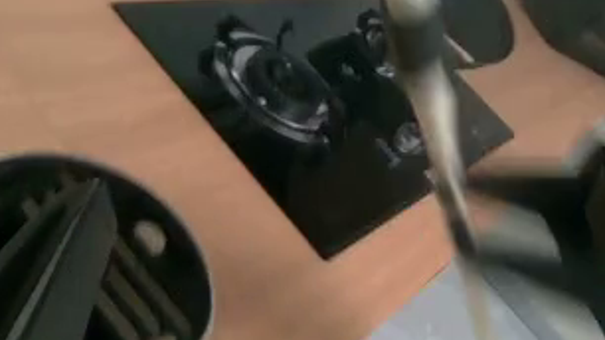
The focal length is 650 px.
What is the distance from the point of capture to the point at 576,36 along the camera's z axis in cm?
184.6

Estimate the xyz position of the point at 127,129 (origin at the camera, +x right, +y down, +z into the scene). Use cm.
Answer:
(-18.8, -4.3, 69.2)

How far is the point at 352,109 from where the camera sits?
0.943 meters

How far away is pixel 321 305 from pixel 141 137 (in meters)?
0.267

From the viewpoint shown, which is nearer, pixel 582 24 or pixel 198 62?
pixel 198 62

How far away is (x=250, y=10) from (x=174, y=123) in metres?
0.308

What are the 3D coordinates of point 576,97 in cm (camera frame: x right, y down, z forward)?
(70.4, -18.5, 165.6)

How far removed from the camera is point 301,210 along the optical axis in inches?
29.85

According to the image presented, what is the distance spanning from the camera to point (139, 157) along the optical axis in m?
0.676

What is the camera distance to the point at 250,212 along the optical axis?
721 mm

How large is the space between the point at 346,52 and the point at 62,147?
52.5cm

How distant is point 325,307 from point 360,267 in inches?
3.82

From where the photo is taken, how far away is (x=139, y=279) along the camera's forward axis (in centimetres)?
32.2

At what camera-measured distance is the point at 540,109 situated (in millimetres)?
1438

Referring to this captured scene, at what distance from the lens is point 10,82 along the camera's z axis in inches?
25.15

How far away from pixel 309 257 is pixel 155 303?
1.378 feet

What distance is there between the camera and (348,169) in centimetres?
86.2

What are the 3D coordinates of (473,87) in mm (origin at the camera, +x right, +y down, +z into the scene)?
(338, -161, 1281)

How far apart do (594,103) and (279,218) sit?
1.294 m

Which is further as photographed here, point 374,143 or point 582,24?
point 582,24
